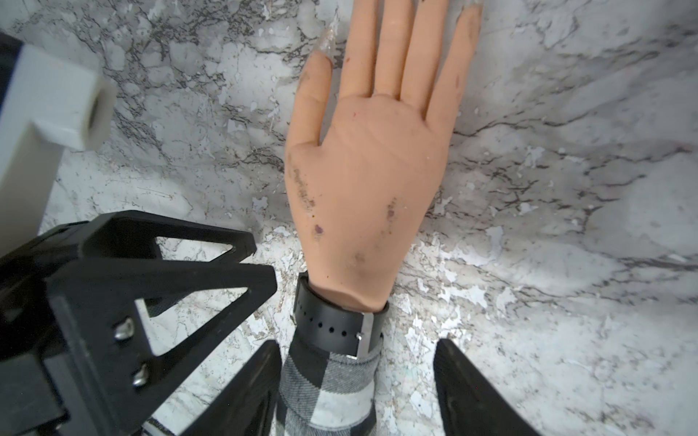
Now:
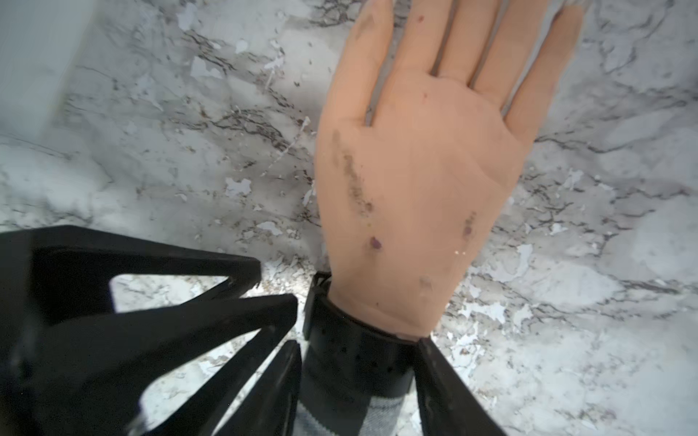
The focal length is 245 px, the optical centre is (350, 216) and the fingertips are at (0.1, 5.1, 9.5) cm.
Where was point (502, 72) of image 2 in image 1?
[417, 81]
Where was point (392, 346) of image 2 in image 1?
[342, 312]
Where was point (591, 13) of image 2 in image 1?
[518, 2]
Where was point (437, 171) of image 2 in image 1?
[360, 171]
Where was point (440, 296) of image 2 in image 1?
[376, 269]
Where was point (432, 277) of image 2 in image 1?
[364, 254]
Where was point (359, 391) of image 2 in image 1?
[321, 347]
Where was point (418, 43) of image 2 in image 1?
[347, 77]
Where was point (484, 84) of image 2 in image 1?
[403, 93]
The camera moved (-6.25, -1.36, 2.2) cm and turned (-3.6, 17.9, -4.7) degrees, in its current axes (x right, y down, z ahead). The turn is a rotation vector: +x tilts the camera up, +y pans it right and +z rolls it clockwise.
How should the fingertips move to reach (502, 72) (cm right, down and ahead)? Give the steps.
Same point in image 1: (417, 81)
Lens distortion: small
With the camera's turn undone = (417, 81) rotated by (3.6, -17.9, 4.7) degrees = (351, 69)
Disparity in x = 351 − 502 = -151 px
Pixels from centre = 351 − 350 = 1 px
Depth = (focal length × move right − pixels from centre × move ahead) / disparity = (245 × (-6.25) − 1 × 2.2) / (-151) = (-1531.25 − 2.2) / (-151) = -1533.45 / (-151) = 10.2 cm
Right of the camera ≈ 6.4 cm
Down from the camera ≈ -5.7 cm
Offset = (right, down, depth) − fingertips = (6.4, -5.7, 10.2) − (0.1, 5.1, 9.5) = (6.3, -10.8, 0.7) cm
Would closing now pinch that exact spot? no
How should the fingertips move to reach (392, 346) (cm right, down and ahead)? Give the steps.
Same point in image 1: (342, 312)
Lens distortion: small
With the camera's turn undone = (342, 312) rotated by (3.6, -17.9, 4.7) degrees = (255, 296)
Disparity in x = 255 − 392 = -137 px
Pixels from centre = 255 − 350 = -95 px
Depth = (focal length × move right − pixels from centre × move ahead) / disparity = (245 × (-6.25) − (-95) × 2.2) / (-137) = (-1531.25 − (-209)) / (-137) = -1322.25 / (-137) = 9.7 cm
Right of the camera ≈ 1.6 cm
Down from the camera ≈ 4.8 cm
Offset = (right, down, depth) − fingertips = (1.6, 4.8, 9.7) − (0.1, 5.1, 9.5) = (1.5, -0.3, 0.2) cm
Would closing now pinch that exact spot? yes
